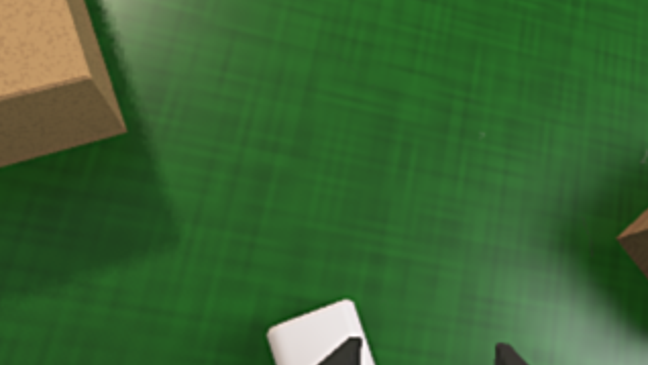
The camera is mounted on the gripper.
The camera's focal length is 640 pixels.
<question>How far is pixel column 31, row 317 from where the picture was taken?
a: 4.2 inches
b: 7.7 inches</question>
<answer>b</answer>
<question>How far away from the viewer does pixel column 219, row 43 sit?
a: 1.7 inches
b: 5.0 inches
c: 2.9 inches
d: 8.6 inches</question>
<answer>d</answer>
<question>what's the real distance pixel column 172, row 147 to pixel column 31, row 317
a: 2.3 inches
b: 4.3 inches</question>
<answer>a</answer>
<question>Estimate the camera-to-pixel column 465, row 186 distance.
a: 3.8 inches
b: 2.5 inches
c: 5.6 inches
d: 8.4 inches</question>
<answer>d</answer>
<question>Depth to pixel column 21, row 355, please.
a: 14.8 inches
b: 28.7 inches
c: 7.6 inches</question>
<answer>c</answer>
